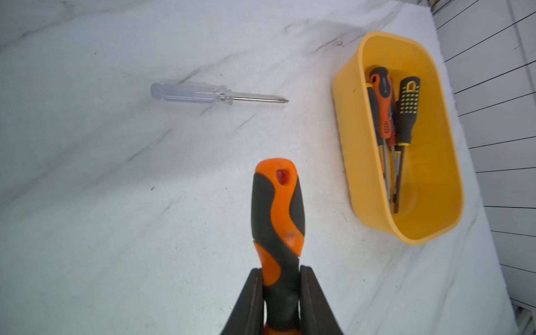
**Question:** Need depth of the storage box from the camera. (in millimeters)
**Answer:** 238

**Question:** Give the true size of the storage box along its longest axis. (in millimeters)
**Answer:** 233

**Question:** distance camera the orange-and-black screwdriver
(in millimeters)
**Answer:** 76

